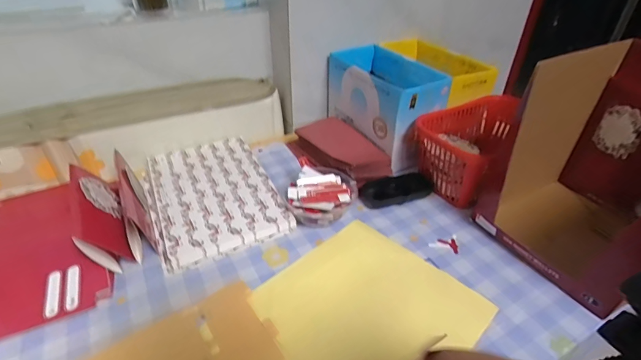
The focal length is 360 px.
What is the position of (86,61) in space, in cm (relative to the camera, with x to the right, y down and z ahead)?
(-39.7, -20.2, 61.3)

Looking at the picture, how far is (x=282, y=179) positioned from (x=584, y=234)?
1.592 feet

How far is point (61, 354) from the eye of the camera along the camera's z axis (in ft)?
1.245

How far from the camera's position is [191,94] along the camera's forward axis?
2.190 feet

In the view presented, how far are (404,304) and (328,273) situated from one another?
3.91 inches

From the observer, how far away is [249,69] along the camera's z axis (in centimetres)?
74.7

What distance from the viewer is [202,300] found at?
16.91 inches

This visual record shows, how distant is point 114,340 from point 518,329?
447 millimetres

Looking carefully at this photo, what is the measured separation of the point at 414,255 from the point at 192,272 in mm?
293

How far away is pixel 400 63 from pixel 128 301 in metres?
0.590

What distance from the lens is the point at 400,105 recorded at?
568 millimetres

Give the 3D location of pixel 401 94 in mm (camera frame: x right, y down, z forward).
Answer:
(125, -132, 555)

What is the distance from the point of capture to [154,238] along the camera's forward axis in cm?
51.1

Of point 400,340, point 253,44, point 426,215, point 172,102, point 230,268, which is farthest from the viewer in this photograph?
point 253,44

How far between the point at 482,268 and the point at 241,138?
0.472 meters

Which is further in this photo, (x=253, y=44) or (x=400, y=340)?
(x=253, y=44)

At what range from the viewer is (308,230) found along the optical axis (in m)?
0.526

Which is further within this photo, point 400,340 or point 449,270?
point 449,270

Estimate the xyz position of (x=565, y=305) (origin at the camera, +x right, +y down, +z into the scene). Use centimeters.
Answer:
(29.4, 15.1, 43.2)

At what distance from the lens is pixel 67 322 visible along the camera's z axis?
0.405 m

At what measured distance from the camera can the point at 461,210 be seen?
1.859 feet

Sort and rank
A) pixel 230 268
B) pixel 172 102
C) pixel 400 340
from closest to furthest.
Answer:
pixel 400 340, pixel 230 268, pixel 172 102

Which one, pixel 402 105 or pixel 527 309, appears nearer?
pixel 527 309
